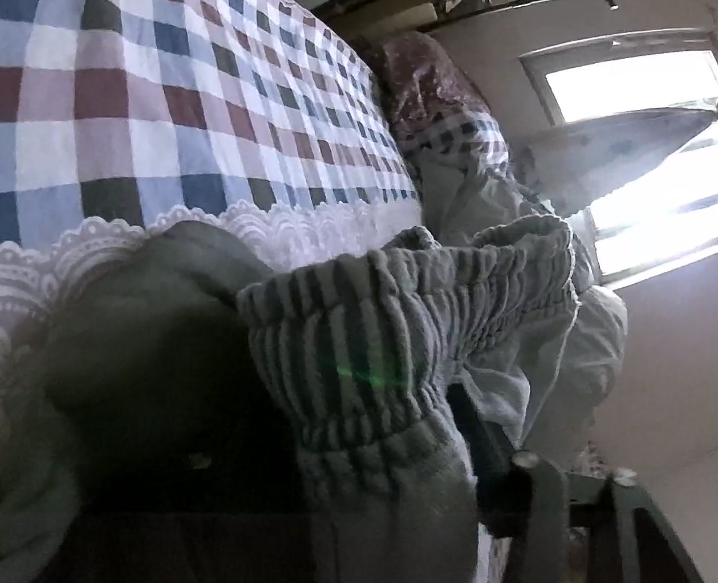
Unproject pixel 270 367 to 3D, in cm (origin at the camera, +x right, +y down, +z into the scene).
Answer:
(-2.0, 1.7, 7.7)

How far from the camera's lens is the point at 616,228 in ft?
3.729

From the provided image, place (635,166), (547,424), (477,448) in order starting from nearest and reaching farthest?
(477,448) → (547,424) → (635,166)

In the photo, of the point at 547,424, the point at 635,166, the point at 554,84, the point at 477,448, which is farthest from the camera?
the point at 554,84

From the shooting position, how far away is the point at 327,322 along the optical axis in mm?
75

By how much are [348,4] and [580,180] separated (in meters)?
0.941

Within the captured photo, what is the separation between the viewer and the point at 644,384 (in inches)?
43.94

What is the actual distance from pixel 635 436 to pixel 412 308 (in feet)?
5.997

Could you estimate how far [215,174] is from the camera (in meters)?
0.150

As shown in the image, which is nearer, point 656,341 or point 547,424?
point 547,424

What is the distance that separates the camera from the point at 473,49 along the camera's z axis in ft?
3.356

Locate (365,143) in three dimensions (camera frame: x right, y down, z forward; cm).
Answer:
(0.8, -19.0, 42.4)

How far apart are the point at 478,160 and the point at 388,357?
26.83 inches

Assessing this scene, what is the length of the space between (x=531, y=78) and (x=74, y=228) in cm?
141.9

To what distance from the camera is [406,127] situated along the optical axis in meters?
0.613

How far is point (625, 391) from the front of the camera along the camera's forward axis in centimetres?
115.3

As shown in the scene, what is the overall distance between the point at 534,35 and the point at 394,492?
4.863 ft

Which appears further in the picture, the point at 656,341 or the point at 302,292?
the point at 656,341

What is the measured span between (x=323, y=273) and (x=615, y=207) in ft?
4.963

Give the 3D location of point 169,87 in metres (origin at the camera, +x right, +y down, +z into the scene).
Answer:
(-0.088, -0.096, 0.126)

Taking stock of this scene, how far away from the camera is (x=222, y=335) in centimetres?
10.5

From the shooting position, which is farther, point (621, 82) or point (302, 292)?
point (621, 82)

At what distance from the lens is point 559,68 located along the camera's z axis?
3.267ft
